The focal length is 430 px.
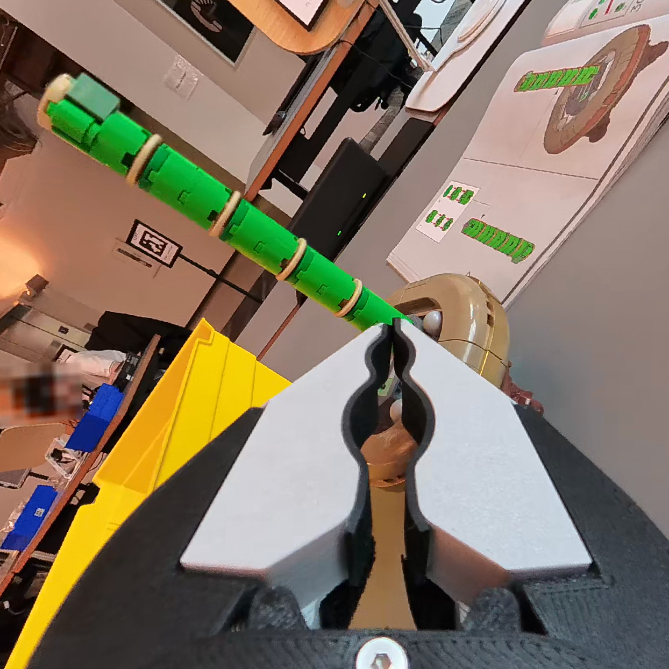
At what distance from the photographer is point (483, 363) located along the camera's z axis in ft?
0.486

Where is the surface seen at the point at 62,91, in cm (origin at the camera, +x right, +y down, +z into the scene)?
(-7.0, -6.3, 13.3)

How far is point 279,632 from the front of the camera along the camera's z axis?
52 millimetres

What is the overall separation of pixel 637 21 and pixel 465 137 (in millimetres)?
154

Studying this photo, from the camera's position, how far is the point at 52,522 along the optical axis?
2469mm

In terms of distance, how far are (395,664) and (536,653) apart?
0.017 meters

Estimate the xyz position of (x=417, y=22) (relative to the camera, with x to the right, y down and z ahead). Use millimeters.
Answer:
(488, -1666, 2431)

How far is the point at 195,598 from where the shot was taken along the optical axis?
0.202 feet

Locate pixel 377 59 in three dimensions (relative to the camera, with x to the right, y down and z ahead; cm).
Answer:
(17.2, -92.0, 153.7)

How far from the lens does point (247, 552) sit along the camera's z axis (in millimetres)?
67

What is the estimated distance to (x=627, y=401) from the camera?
0.454ft

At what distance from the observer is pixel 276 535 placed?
69 mm

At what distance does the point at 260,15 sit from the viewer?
436 millimetres

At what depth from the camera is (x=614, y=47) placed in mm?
235
